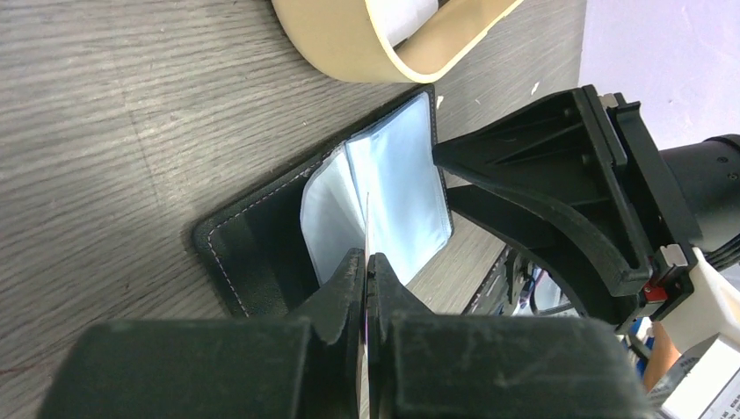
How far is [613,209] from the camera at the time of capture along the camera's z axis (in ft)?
0.514

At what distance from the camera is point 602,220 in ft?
0.529

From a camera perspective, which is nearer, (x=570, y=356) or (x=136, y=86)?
(x=570, y=356)

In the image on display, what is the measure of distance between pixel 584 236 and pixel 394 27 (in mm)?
119

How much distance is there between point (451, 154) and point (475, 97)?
9.4cm

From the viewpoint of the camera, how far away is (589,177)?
0.562ft

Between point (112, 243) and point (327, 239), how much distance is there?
0.079 meters

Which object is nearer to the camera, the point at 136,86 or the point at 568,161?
the point at 136,86

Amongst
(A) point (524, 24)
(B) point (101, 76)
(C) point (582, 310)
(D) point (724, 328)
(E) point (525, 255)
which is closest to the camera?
(B) point (101, 76)

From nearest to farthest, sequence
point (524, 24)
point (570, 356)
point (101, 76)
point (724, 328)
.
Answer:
1. point (570, 356)
2. point (101, 76)
3. point (724, 328)
4. point (524, 24)

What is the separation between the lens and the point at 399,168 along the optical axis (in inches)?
7.60

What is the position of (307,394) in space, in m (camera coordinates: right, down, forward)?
(-0.006, 0.019, 0.039)

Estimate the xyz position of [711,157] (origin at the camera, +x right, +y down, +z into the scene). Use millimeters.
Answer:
(152, -23, 168)

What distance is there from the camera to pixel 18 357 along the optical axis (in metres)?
0.087

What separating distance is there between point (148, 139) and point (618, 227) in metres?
0.171

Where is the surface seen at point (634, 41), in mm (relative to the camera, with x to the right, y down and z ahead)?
(402, -256, 574)

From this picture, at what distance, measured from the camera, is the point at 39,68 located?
81 mm

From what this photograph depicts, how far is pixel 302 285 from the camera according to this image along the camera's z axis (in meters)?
0.156

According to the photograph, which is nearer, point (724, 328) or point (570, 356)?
point (570, 356)

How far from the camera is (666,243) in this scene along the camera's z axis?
15.2 cm

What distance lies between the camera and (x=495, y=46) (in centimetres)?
29.6

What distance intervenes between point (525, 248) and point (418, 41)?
134mm

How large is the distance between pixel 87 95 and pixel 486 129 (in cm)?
17.5
